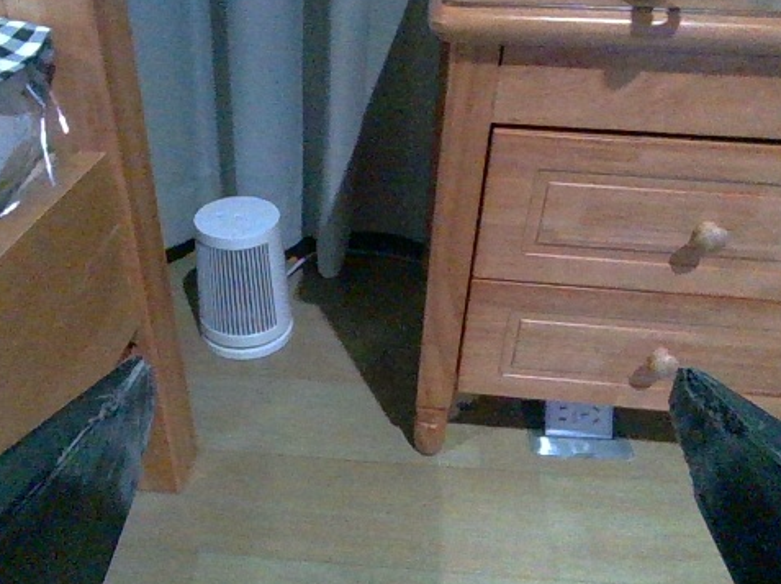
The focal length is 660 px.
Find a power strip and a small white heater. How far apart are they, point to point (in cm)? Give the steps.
Power strip: pixel (573, 421), depth ~ 79.7 cm
Small white heater: pixel (241, 275), depth ~ 85.8 cm
Difference across the image ~ 45.2 cm
Depth difference = 85.8 - 79.7 = 6.1 cm
Straight-line distance = sqrt(difference across the image**2 + depth difference**2) = sqrt(45.2**2 + 6.1**2) = 45.6 cm
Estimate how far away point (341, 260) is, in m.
1.022
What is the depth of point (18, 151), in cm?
41.5
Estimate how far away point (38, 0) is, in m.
0.429
